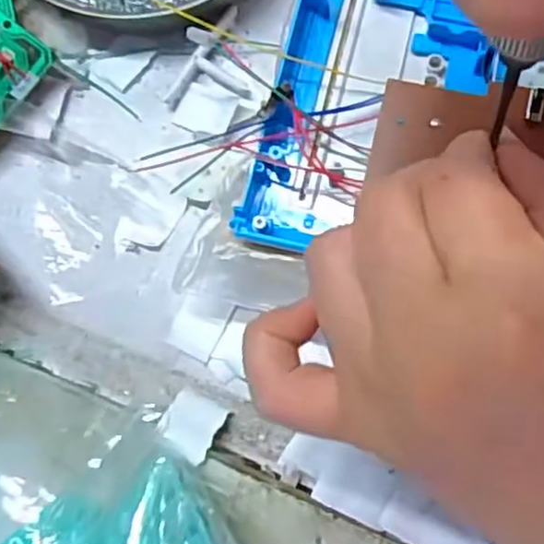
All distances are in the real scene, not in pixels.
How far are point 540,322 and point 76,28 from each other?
252mm

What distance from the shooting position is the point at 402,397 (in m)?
0.163

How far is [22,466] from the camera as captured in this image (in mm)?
273

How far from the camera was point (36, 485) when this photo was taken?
26.9cm

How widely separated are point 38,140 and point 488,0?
241 mm

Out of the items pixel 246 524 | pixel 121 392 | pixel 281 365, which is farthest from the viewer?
pixel 121 392

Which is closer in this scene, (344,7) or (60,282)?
(344,7)

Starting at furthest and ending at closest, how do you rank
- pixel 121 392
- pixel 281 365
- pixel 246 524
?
pixel 121 392 > pixel 246 524 > pixel 281 365

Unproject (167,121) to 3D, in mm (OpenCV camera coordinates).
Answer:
(-45, -66, 302)

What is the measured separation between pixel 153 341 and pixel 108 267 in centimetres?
3.6

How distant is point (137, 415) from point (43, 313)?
58mm

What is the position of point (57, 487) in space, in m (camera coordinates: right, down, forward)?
(-0.076, 0.076, 0.268)

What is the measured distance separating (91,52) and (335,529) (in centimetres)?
22.4

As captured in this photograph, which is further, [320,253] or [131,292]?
[131,292]

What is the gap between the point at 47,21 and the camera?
12.26 inches

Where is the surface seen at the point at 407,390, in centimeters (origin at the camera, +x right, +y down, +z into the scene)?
(3.2, 2.7, 16.1)

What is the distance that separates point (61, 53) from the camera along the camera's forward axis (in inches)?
12.21

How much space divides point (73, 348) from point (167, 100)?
11.1 cm

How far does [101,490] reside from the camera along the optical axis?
0.267m

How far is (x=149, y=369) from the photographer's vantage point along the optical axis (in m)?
0.287

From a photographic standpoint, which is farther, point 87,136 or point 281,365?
point 87,136

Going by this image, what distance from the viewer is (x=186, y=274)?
262 mm

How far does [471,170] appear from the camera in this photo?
0.540ft
